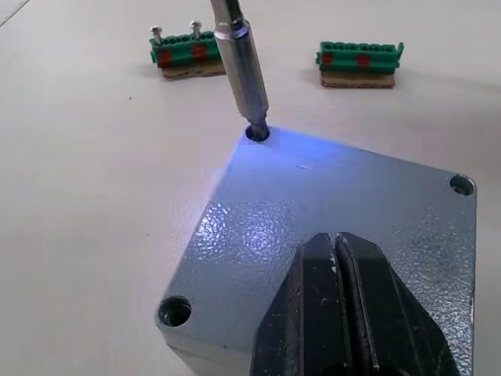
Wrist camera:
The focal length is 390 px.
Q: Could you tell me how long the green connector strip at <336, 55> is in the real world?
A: 4.4 centimeters
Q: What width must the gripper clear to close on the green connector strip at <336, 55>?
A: 1.4 centimeters
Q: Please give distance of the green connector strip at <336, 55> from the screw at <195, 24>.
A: 7.4 centimeters
